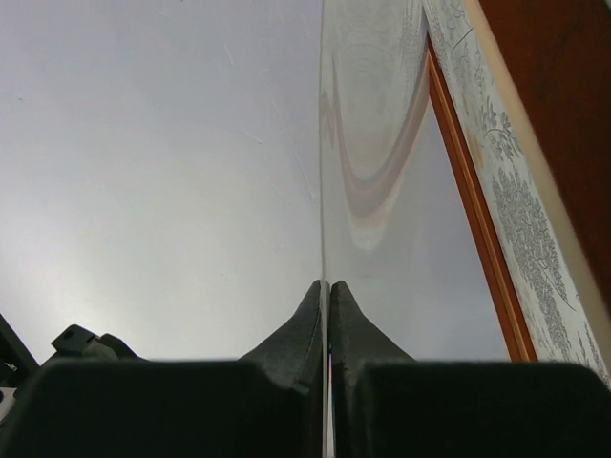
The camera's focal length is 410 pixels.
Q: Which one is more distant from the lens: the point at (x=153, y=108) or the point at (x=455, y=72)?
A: The point at (x=153, y=108).
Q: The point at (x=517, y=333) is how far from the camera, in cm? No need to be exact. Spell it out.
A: Thirty-three centimetres.
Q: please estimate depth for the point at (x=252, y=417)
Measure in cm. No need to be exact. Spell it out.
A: Three centimetres.
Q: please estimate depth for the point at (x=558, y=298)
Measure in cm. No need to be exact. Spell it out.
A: Eighteen centimetres.
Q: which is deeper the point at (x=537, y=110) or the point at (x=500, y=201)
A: The point at (x=500, y=201).
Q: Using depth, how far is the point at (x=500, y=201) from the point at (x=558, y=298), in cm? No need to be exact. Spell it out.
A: Eleven centimetres.
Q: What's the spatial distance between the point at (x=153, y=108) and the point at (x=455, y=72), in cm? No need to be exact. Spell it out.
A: Forty-four centimetres.
